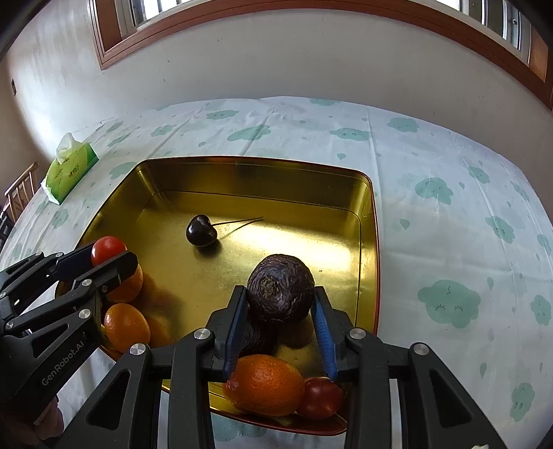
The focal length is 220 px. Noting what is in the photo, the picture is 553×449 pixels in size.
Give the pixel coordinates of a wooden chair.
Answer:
(17, 194)

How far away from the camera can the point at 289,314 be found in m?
0.102

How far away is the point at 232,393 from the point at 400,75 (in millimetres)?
609

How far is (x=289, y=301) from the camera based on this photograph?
0.334 feet

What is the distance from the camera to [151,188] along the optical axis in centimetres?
23.1

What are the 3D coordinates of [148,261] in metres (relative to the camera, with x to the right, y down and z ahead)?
(-0.122, 0.034, 0.181)

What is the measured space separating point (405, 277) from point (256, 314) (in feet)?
0.411

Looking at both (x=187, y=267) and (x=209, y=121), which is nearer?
(x=187, y=267)

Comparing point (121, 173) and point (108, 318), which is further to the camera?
point (121, 173)

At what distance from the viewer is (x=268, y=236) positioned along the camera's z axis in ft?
0.625

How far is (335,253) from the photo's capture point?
176 mm

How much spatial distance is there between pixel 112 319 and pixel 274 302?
12.0 cm

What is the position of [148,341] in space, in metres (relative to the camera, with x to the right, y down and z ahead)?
(-0.096, 0.085, 0.126)

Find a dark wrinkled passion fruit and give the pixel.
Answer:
(280, 288)

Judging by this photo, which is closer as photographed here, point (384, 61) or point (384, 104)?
point (384, 61)

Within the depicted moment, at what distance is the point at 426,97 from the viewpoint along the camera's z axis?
377 mm

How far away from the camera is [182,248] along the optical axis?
18.9 centimetres

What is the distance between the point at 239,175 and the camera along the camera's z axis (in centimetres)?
20.0

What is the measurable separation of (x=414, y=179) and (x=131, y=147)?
487mm
